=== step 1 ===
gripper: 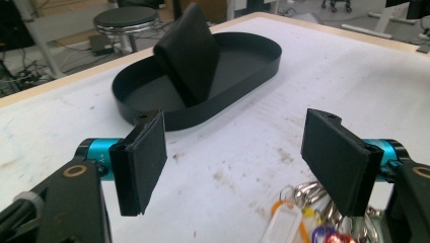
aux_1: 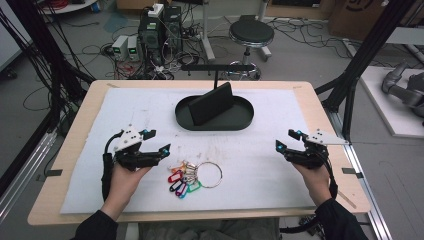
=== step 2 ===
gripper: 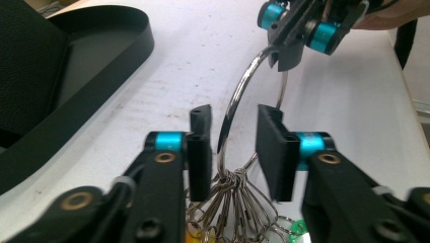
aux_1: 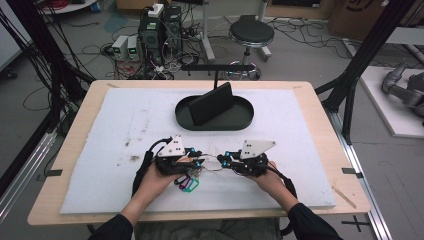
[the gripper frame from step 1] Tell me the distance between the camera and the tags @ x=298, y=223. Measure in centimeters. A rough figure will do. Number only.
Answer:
17
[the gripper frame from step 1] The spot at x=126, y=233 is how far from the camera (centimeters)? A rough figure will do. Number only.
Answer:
17
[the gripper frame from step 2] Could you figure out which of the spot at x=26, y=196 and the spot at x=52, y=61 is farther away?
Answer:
spot at x=52, y=61
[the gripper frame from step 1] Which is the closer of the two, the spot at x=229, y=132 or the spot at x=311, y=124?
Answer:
spot at x=311, y=124
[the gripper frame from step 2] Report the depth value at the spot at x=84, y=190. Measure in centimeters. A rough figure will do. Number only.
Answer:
6
